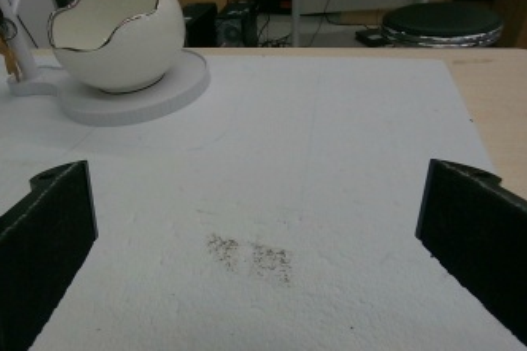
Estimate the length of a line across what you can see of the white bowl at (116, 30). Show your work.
Real size ≈ 12.4 cm
Edges: (60, 64), (178, 5)
Size in pixels = sqrt((178 - 60)^2 + (64 - 5)^2) = 132 px
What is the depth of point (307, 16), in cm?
221.0
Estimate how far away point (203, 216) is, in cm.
22.5
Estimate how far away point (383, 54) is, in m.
0.44
